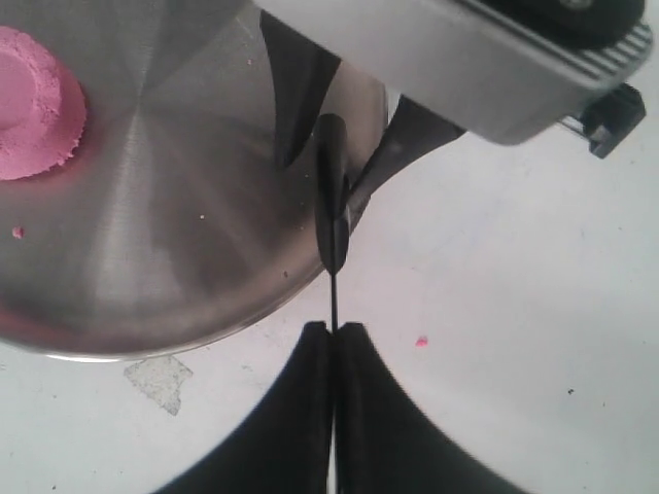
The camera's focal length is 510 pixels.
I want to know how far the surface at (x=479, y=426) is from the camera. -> The depth is 0.263 m.
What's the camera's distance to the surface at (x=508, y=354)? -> Roughly 0.272 m from the viewpoint.
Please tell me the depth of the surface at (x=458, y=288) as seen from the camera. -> I'd estimate 0.276 m.
